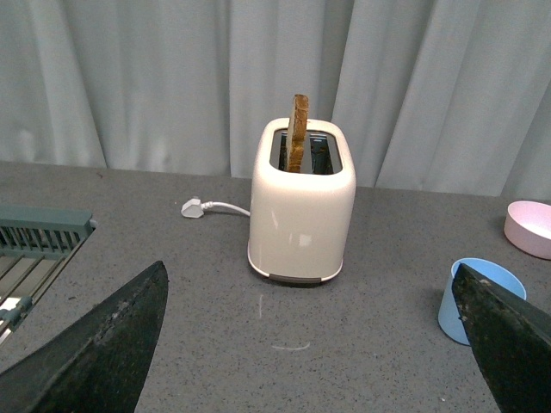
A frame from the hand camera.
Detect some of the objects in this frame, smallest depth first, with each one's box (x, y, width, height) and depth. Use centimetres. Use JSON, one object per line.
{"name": "bread slice", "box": [286, 95, 23, 78], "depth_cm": 38.7}
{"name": "green dish rack", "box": [0, 205, 94, 138], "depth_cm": 59.7}
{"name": "pink bowl", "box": [505, 201, 46, 59], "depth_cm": 62.1}

